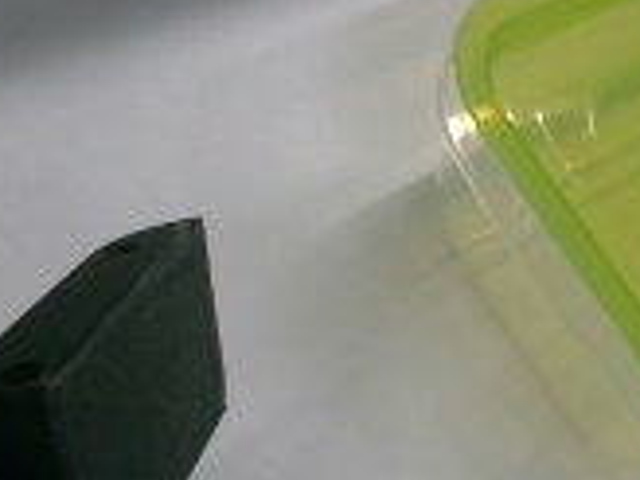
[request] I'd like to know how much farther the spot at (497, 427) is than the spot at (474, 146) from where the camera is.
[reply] 0.024 metres
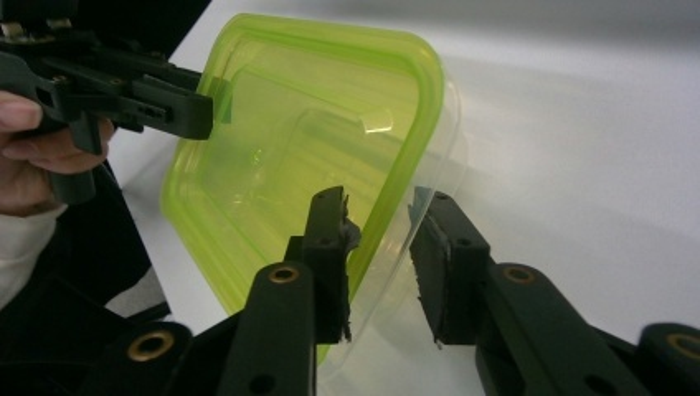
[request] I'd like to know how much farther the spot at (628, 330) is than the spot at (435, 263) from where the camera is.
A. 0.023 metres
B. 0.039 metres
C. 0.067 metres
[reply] A
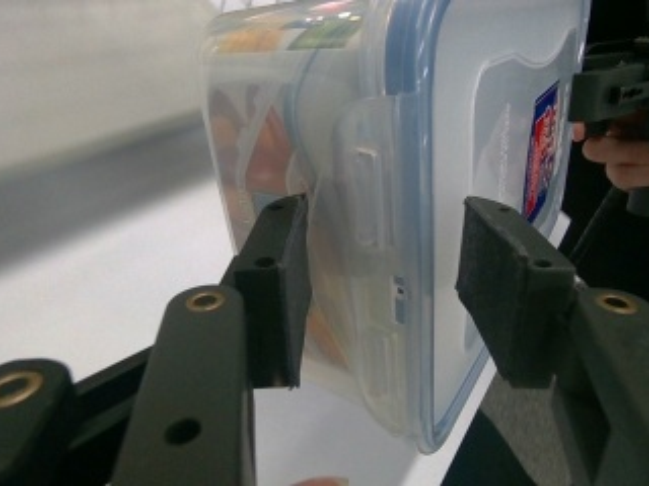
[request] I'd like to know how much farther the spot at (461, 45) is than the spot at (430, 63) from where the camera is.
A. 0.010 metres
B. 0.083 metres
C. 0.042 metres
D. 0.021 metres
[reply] D
